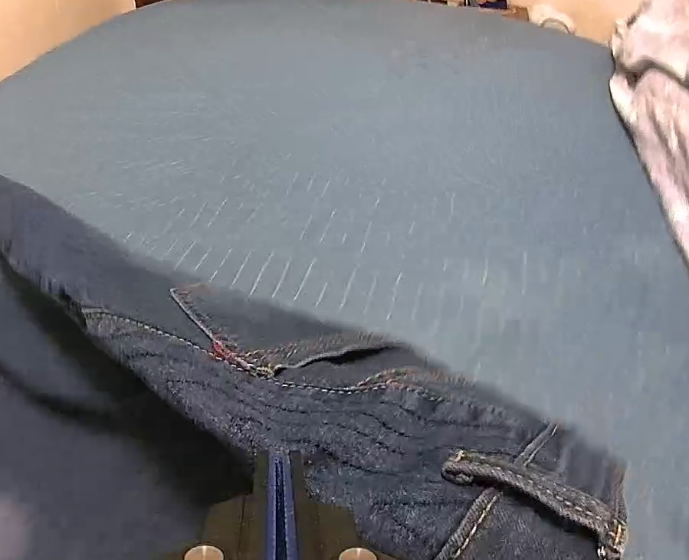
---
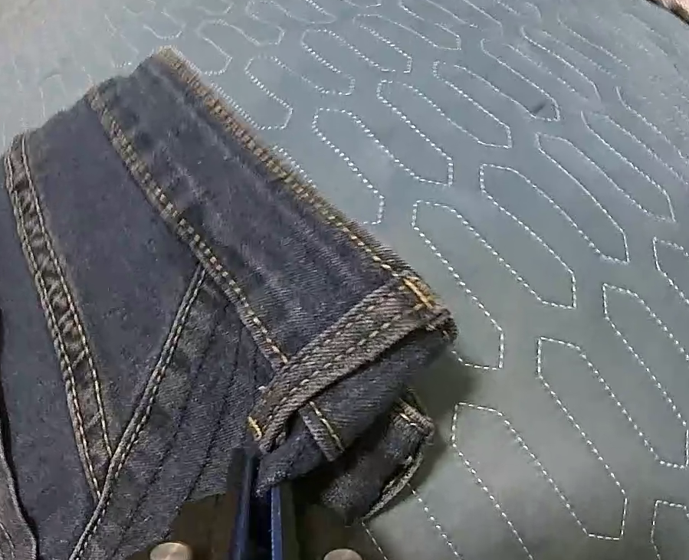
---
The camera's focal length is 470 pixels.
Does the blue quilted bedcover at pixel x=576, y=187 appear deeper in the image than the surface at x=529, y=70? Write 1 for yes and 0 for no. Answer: 0
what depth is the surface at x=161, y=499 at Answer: 4.7 inches
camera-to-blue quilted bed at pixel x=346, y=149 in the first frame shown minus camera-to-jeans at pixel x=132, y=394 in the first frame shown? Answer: 10.1 inches
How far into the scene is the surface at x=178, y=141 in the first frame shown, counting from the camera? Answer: 20.9 inches
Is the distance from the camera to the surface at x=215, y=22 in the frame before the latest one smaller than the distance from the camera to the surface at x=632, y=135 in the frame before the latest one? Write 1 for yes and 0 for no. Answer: 0
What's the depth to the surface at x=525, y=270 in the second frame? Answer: 6.1 inches
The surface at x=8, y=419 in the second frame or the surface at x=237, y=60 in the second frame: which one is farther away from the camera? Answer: the surface at x=237, y=60 in the second frame
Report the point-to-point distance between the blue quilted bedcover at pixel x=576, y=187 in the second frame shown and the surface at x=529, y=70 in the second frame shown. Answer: 3.0 inches
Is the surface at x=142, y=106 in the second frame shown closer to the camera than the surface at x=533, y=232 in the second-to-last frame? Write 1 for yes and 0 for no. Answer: 1
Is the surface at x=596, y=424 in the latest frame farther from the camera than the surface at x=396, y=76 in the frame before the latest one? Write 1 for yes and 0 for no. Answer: 0
